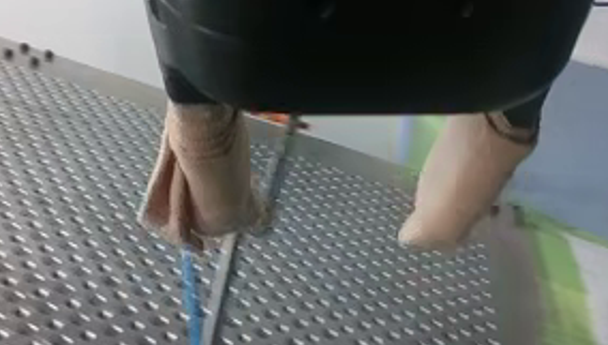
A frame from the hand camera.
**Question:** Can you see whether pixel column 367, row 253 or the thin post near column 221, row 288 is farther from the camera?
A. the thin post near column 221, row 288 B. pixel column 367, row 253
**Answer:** B

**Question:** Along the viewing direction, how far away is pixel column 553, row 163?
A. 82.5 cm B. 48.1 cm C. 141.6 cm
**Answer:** A

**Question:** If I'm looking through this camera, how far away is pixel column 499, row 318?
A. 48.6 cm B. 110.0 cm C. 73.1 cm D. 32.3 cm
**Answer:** A

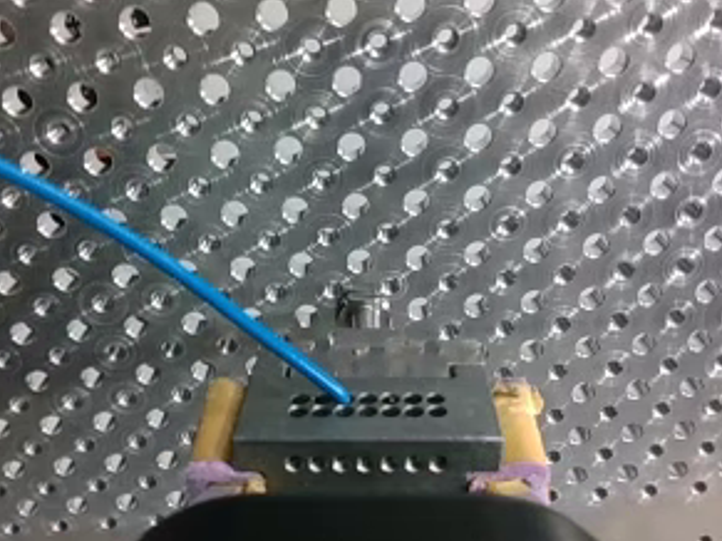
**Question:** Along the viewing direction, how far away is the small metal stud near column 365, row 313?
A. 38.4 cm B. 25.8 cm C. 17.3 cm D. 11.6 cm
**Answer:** B

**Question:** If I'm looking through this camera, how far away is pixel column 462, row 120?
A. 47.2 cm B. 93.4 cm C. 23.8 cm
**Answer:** C

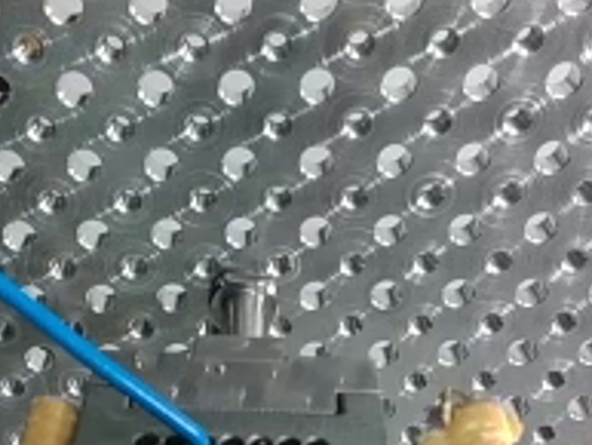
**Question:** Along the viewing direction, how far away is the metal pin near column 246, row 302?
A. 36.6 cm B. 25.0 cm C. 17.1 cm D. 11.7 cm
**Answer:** B

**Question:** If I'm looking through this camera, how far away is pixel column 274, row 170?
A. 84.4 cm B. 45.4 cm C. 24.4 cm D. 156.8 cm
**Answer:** C

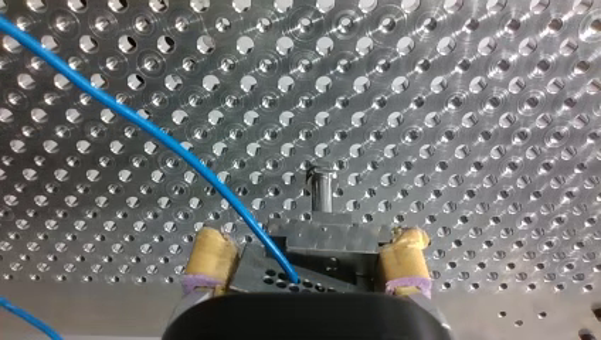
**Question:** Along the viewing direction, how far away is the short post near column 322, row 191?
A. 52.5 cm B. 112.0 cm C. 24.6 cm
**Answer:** C

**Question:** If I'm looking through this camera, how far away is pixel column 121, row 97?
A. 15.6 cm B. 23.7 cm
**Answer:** B

